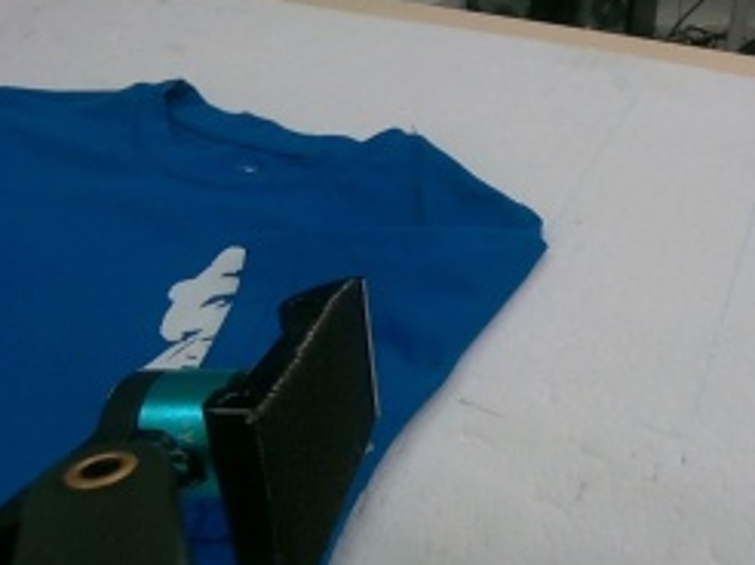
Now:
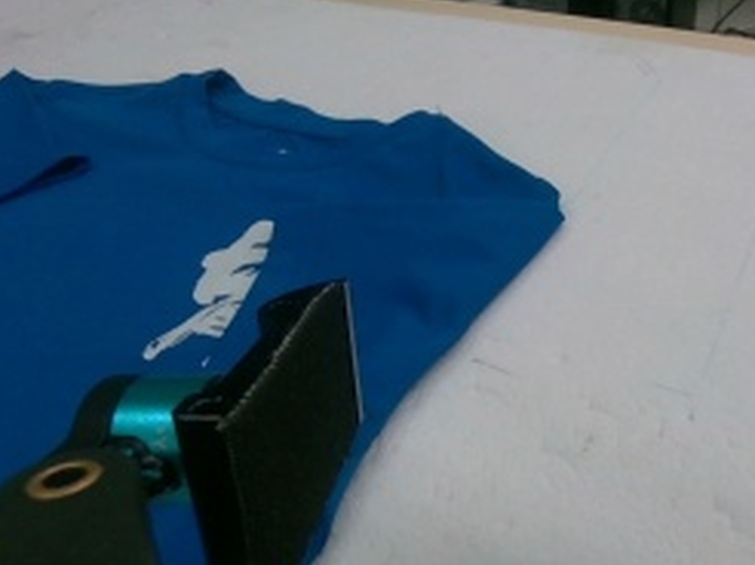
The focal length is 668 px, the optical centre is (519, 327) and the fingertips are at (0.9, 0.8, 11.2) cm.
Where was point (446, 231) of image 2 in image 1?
[427, 262]
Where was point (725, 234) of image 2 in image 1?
[709, 264]
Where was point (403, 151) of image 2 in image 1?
[378, 172]
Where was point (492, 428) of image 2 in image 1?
[483, 476]
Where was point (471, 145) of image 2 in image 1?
[448, 167]
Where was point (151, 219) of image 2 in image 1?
[113, 243]
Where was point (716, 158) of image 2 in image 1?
[697, 181]
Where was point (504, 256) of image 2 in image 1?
[487, 288]
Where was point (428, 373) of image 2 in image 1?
[415, 416]
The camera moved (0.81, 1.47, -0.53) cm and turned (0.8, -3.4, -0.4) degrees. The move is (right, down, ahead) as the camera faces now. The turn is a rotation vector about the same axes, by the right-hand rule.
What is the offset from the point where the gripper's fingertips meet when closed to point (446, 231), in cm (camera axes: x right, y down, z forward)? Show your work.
Match in image 1: (427, 262)
Lens distortion: small
With the camera's turn undone = (427, 262) rotated by (-0.8, 3.4, 0.4) degrees = (468, 271)
Shift in y = 271 - 231 = 40 px
Pixels from centre = 271 - 327 = -56 px
Depth = (focal length × move down - pixels from centre × move ahead) / shift = (668 × 1.47 - (-56) × (-0.53)) / 40 = (981.96 - 29.68) / 40 = 952.28 / 40 = 23.8 cm
Right of the camera = (x - centre x) × depth / focal length = (446 - 519) × 23.8 / 668 = -2.6 cm
Down from the camera = (y - centre y) × depth / focal length = (231 - 327) × 23.8 / 668 = -3.4 cm
Offset = (right, down, depth) - fingertips = (-2.6, -3.4, 23.8) - (0.9, 0.8, 11.2) = (-3.5, -4.2, 12.6) cm
Between the fingers? no
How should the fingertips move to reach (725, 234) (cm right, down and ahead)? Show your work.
Match in image 1: (709, 264)
Lens distortion: small
With the camera's turn undone = (709, 264) rotated by (-0.8, 3.4, 0.4) degrees = (753, 274)
Shift in y = 274 - 234 = 40 px
Pixels from centre = 274 - 327 = -53 px
Depth = (focal length × move down - pixels from centre × move ahead) / shift = (668 × 1.47 - (-53) × (-0.53)) / 40 = (981.96 - 28.09) / 40 = 953.87 / 40 = 23.8 cm
Right of the camera = (x - centre x) × depth / focal length = (725 - 519) × 23.8 / 668 = 7.3 cm
Down from the camera = (y - centre y) × depth / focal length = (234 - 327) × 23.8 / 668 = -3.3 cm
Offset = (right, down, depth) - fingertips = (7.3, -3.3, 23.8) - (0.9, 0.8, 11.2) = (6.4, -4.1, 12.6) cm
Between the fingers? no
